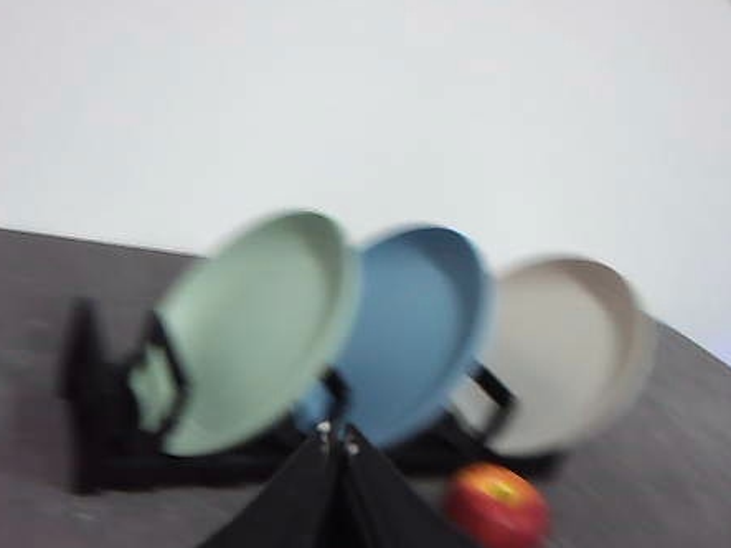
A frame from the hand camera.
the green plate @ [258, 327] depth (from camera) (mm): 541
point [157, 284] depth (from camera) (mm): 766
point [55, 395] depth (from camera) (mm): 539
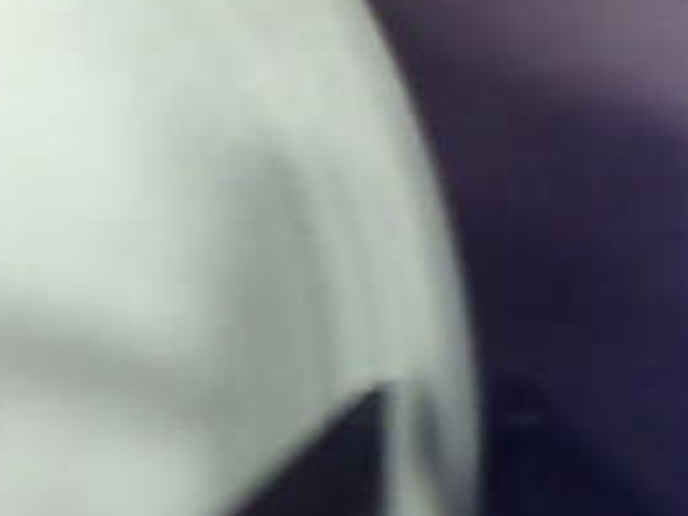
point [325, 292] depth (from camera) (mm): 142
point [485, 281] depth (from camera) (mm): 144
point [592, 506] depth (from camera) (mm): 104
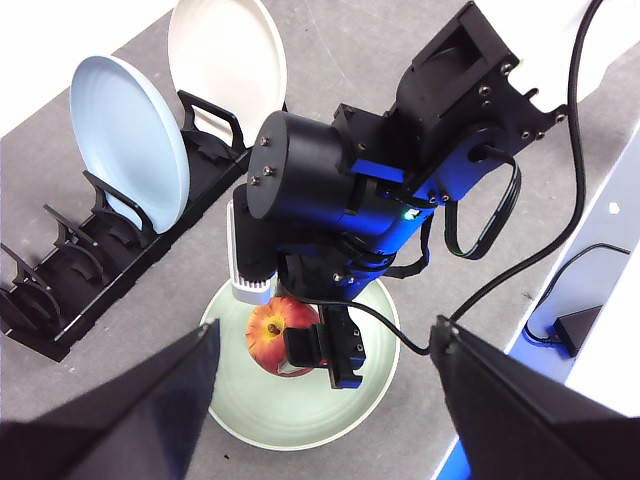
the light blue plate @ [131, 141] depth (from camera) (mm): 528
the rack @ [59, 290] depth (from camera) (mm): 524
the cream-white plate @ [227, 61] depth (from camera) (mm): 586
